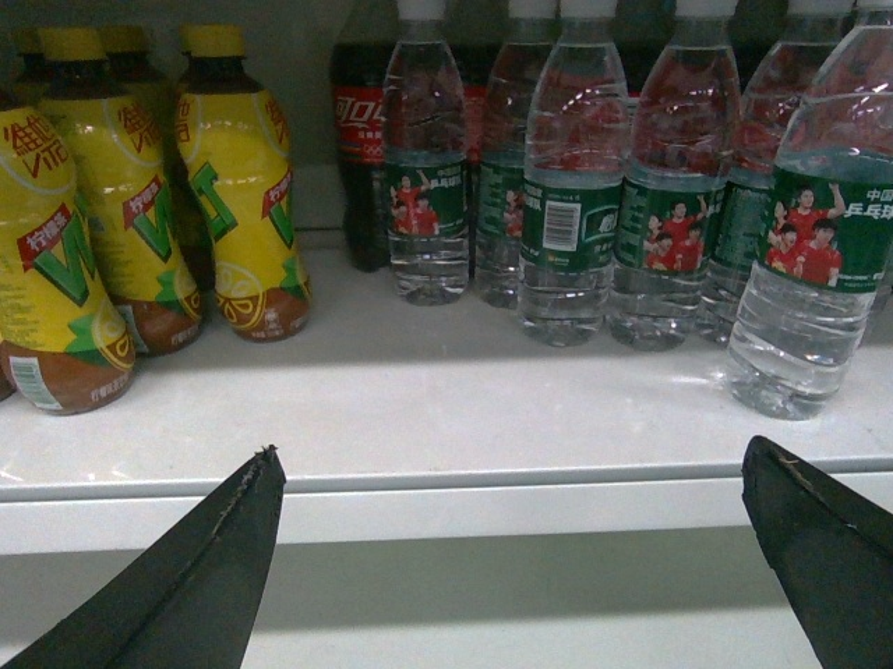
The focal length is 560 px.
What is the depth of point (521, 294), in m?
0.405
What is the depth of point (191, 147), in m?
0.332
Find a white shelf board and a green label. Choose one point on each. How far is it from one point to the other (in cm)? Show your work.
White shelf board: pixel (420, 421), depth ≈ 33.3 cm
Green label: pixel (568, 222), depth ≈ 35.3 cm
Gap in the image plane ≈ 15.4 cm
Depth gap = 35.3 - 33.3 = 2.0 cm
Total distance = sqrt(gap in the image plane^2 + depth gap^2) = sqrt(15.4^2 + 2.0^2) = 15.5 cm
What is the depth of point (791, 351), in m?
0.305
